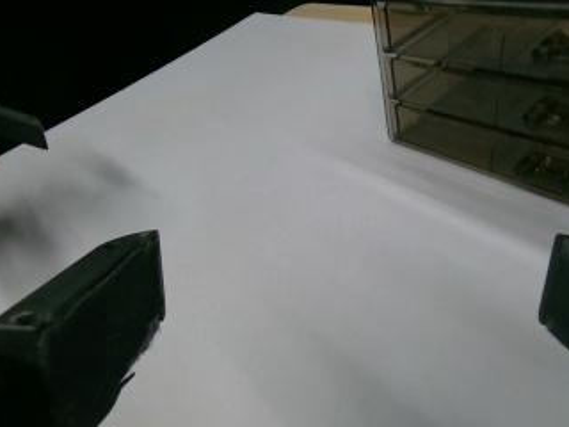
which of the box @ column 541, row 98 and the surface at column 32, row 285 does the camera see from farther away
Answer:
Probably the surface at column 32, row 285.
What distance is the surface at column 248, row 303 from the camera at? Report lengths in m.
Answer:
It's 0.229 m away.
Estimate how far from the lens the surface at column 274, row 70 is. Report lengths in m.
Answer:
0.452 m from the camera.
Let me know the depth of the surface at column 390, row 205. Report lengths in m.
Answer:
It's 0.247 m away.
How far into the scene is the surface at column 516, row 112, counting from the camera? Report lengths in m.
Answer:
I'd estimate 0.197 m.
